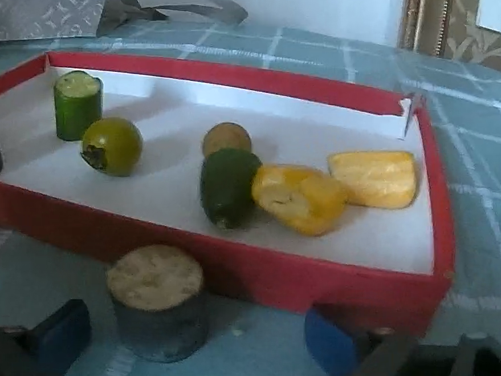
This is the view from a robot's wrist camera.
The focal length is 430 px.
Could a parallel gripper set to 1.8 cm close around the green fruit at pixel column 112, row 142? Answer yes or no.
no
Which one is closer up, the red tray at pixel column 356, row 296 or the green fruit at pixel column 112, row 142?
red tray
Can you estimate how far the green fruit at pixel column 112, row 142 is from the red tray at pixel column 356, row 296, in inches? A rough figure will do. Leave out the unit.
6
